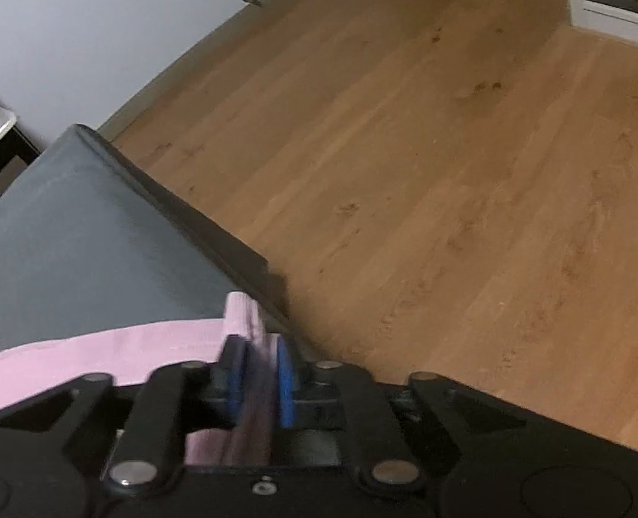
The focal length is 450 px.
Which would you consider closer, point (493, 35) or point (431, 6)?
point (493, 35)

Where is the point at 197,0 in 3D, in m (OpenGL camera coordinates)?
(-0.443, 0.998, -1.462)

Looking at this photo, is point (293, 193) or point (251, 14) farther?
point (251, 14)

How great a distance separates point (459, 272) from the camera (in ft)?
2.398

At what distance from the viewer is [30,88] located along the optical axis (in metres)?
1.184

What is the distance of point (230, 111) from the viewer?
4.246 ft

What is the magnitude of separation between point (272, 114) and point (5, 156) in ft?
2.382

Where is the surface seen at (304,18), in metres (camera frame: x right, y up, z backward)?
(-0.036, 0.923, -1.535)

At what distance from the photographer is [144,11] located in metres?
1.343

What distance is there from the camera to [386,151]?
956 millimetres

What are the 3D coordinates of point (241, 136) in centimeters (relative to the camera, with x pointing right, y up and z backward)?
(-21.3, 34.5, -119.9)

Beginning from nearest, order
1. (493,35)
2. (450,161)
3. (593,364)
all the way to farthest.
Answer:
(593,364) < (450,161) < (493,35)

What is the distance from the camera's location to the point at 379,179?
0.916 meters

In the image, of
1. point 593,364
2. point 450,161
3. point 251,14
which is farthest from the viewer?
point 251,14

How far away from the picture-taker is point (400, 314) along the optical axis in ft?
2.389

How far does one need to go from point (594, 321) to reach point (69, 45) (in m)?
1.638

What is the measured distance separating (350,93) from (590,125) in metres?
0.626

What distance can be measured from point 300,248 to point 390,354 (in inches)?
11.84

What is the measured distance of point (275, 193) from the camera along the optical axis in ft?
3.312

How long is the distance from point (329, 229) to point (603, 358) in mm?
567

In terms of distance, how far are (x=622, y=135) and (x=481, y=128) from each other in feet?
1.045

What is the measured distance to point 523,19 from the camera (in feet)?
3.499

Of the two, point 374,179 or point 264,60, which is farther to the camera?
point 264,60
